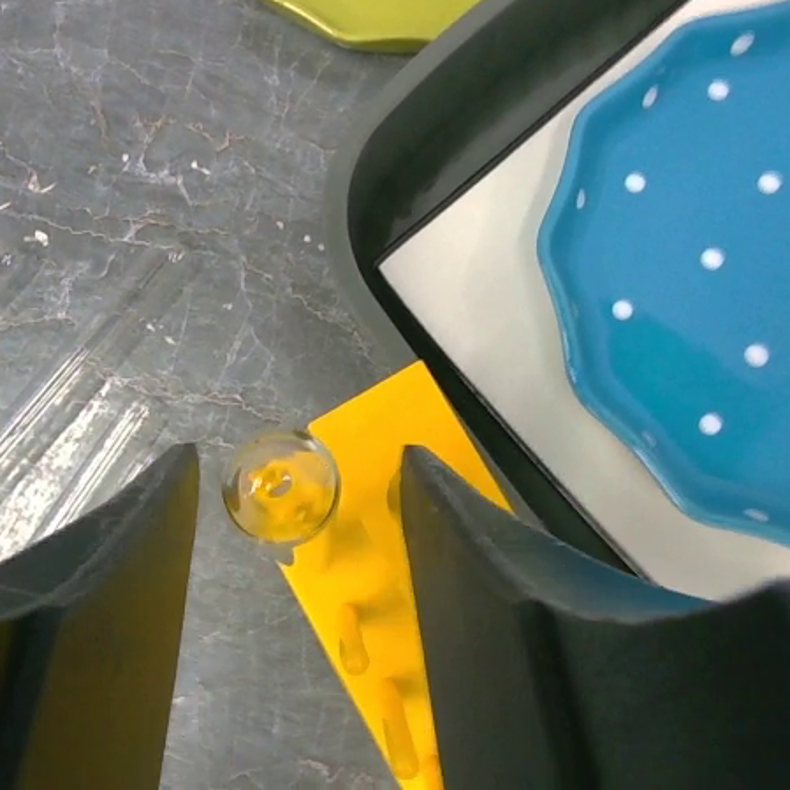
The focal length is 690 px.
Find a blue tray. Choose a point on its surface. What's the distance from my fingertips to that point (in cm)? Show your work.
Where the fingertips would meet: pixel (299, 465), depth: about 14.9 cm
Blue tray: pixel (708, 234), depth: about 24.4 cm
Ahead = object depth - fingertip depth = 24.4 - 14.9 = 9.5 cm
Right of the fingertips: about 14.5 cm
Down from the fingertips: about -6.9 cm
Total distance = sqrt(ahead^2 + right^2 + down^2) = sqrt(9.5^2 + 14.5^2 + (-6.9)^2) = 18.7 cm
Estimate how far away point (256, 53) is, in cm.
31.2
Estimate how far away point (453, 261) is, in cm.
25.8
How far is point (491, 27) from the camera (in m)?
0.25
